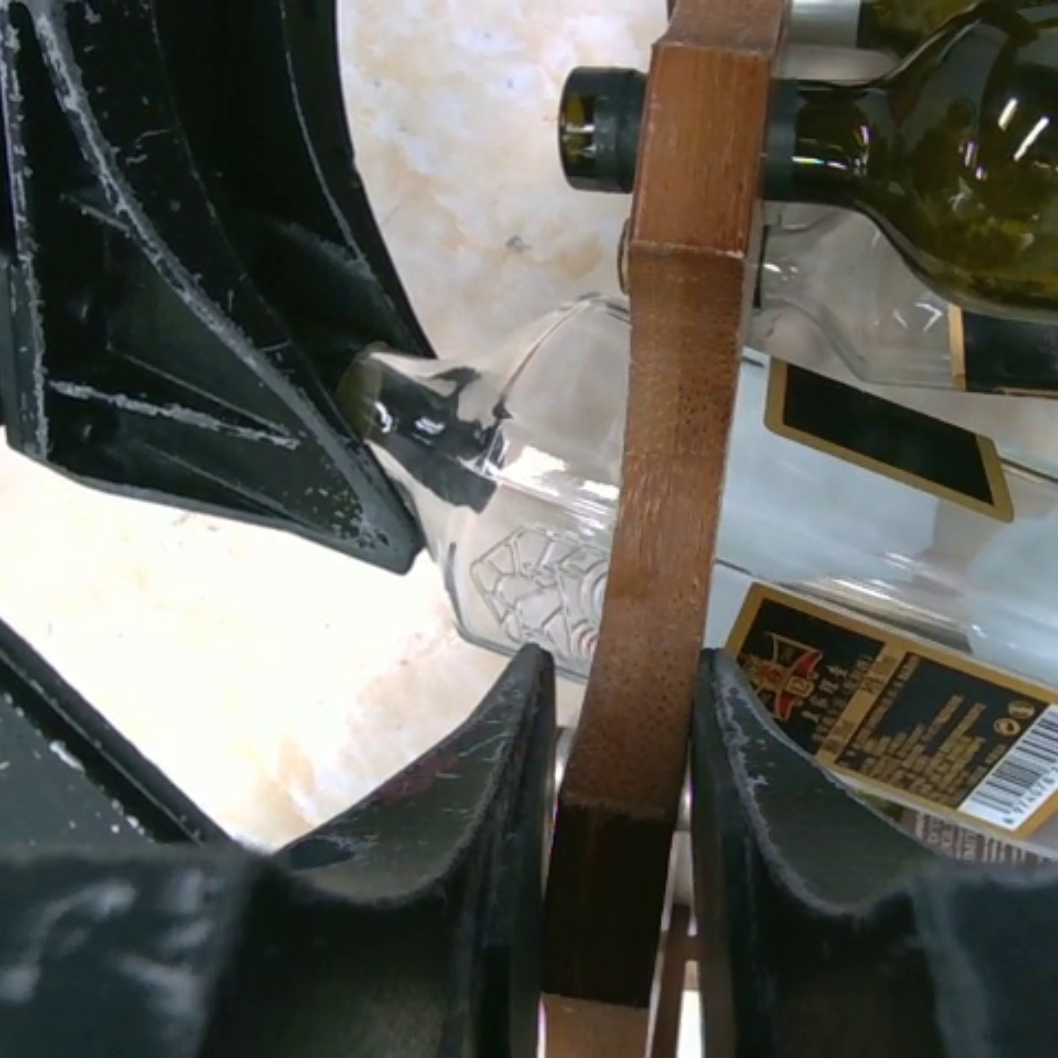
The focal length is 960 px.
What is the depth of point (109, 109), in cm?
16.1
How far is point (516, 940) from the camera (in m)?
0.107
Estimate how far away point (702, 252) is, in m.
0.121
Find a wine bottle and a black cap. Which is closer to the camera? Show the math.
Wine bottle: at (843, 298), depth ≈ 30.7 cm
Black cap: at (602, 93), depth ≈ 22.6 cm
Depths: 22.6 < 30.7
Closer: black cap
